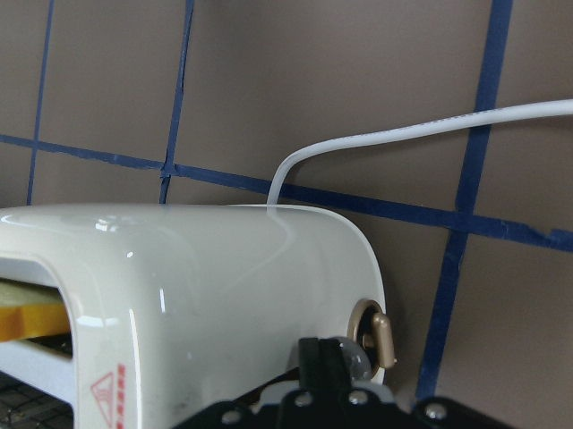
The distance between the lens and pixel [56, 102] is 0.464 m.
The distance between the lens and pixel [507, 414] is 0.207 m.
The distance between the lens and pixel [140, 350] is 0.119 m.
